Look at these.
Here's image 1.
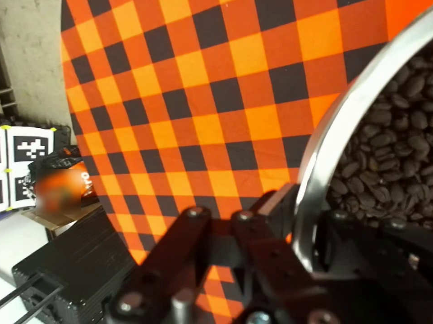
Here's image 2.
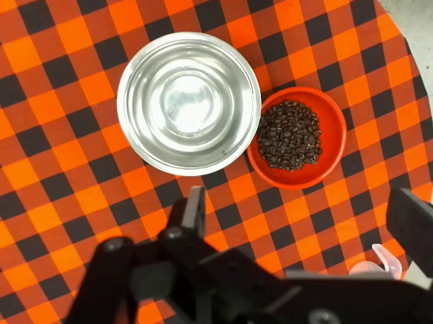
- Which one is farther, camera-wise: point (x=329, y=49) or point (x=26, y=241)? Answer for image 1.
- Point (x=26, y=241)
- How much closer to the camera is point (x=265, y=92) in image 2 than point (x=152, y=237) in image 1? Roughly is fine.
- 9 cm
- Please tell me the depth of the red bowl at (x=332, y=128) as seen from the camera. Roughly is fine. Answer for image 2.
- Around 53 cm
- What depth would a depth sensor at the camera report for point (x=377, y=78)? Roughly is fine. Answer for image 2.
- Around 55 cm
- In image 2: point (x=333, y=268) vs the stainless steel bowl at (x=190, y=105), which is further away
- Point (x=333, y=268)
